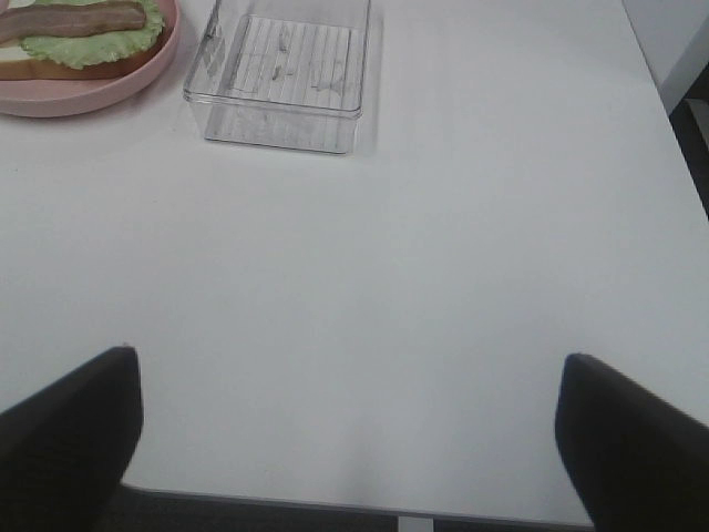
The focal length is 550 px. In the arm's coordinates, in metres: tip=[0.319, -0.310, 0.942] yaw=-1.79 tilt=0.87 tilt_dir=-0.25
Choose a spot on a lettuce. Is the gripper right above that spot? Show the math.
Lettuce: pixel (78, 52)
Spot straight below the gripper: (332, 489)
Gap right in the image ≈ -0.207 m
Gap up in the image ≈ 0.324 m
Image right, in the arm's axes = (cos(yaw), sin(yaw)) = (cos(-1.79), sin(-1.79)) = (-0.217, -0.976)
Image up, in the arm's axes = (-sin(yaw), cos(yaw)) = (0.976, -0.217)
Move = gap right * image right + gap up * image up = -0.207 * (-0.217, -0.976) + 0.324 * (0.976, -0.217) = (0.361, 0.132) m
Target = tip + move = (0.319, -0.310) + (0.361, 0.132) = (0.680, -0.178) m
Length of the move = sqrt(0.361^2 + 0.132^2) = 0.384 m
Lined up (within 0.02 m)? 0.384 >= 0.02, so no
